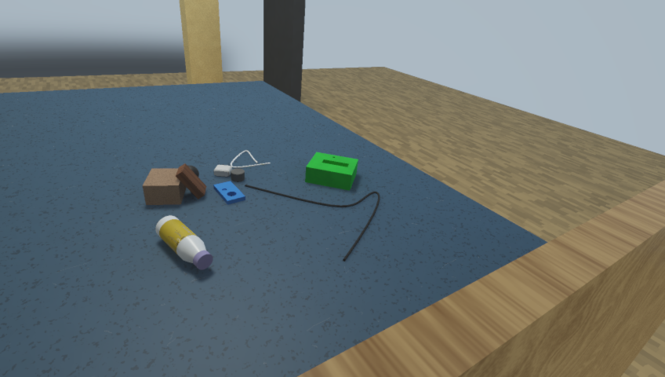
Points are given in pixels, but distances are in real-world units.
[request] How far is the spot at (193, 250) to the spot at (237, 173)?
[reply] 32.4 cm.
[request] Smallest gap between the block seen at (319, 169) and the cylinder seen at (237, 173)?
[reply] 15.4 cm.
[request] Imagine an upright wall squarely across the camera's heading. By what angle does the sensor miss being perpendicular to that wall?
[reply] 61 degrees.
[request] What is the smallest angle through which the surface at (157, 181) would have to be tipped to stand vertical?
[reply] 89 degrees.
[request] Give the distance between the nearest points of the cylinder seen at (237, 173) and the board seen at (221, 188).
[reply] 1.7 cm.
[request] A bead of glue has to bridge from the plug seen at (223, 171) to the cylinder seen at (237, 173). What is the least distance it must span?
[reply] 0.6 cm.
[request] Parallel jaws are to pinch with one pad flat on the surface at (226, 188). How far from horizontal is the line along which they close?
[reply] 89 degrees.
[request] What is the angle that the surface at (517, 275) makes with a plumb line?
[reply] 90 degrees.
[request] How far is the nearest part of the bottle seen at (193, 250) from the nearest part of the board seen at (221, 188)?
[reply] 12.9 cm.
